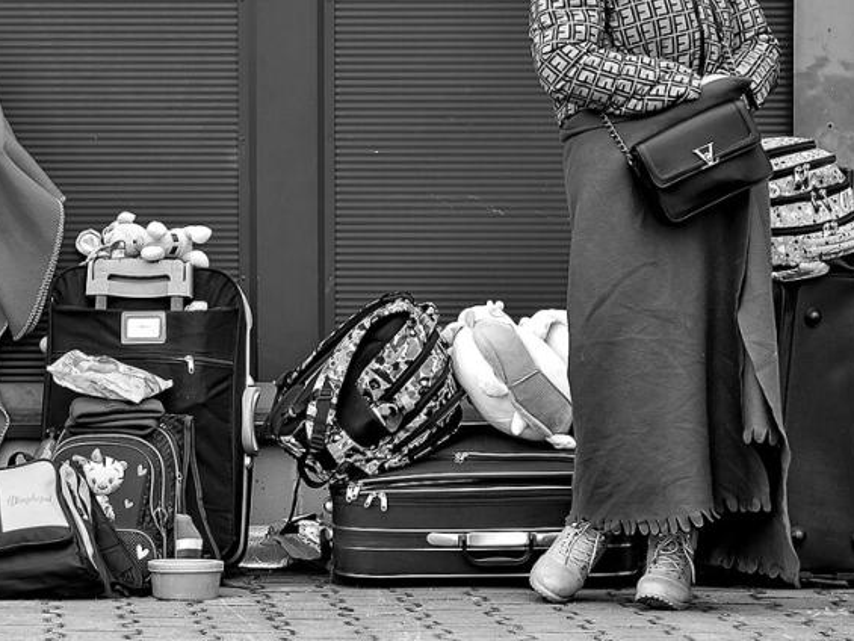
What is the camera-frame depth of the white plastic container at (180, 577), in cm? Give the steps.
Opposite edges: (148, 579), (221, 579)
True size across the view ≈ 18.6 cm
Apparent size = 221 - 148 = 73 px
Focal length ≈ 3880 px
Depth = focal length · true size / apparent size = 3880 · 18.6 / 73 = 988.6 cm
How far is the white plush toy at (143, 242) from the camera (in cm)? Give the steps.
Opposite edges: (77, 234), (209, 241)
True size across the view ≈ 38.5 cm
Apparent size = √((209 - 77)² + (241 - 234)²) = 132 px
Depth = focal length · true size / apparent size = 3880 · 38.5 / 132 = 1131.7 cm
